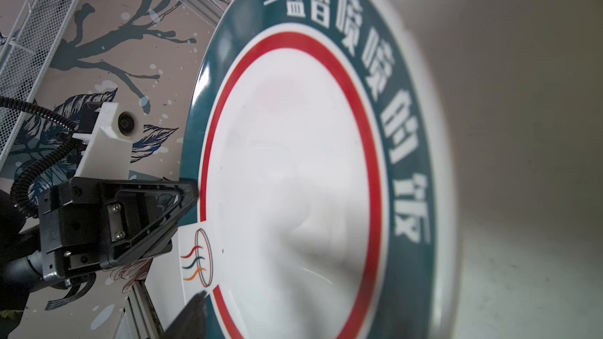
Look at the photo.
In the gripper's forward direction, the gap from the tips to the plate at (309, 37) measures four centimetres.
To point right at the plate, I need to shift one centimetre to the right and nine centimetres up.
